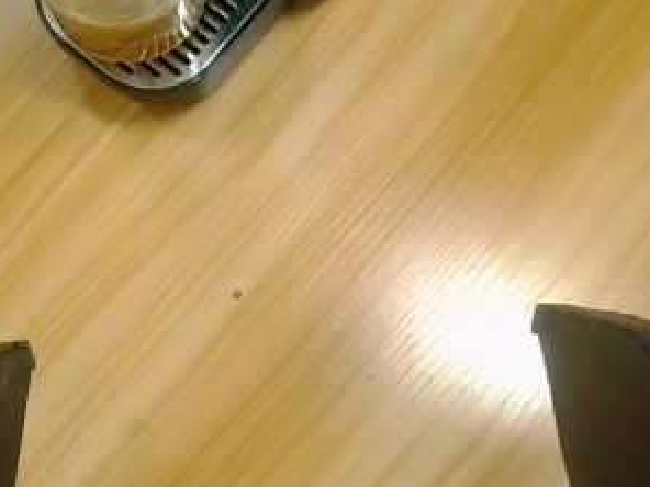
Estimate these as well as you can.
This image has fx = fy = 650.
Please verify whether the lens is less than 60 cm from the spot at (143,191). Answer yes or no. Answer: Yes
